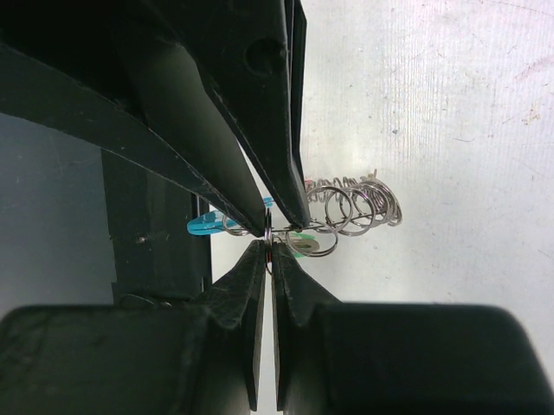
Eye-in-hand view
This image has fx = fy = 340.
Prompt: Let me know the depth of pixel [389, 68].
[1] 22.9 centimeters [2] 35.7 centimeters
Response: 2

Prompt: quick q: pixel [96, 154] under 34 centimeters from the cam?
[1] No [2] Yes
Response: 1

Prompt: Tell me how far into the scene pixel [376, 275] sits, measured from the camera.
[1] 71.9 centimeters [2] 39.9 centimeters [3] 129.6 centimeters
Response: 2

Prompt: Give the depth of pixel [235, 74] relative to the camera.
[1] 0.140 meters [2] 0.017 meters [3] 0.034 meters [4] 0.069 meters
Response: 4

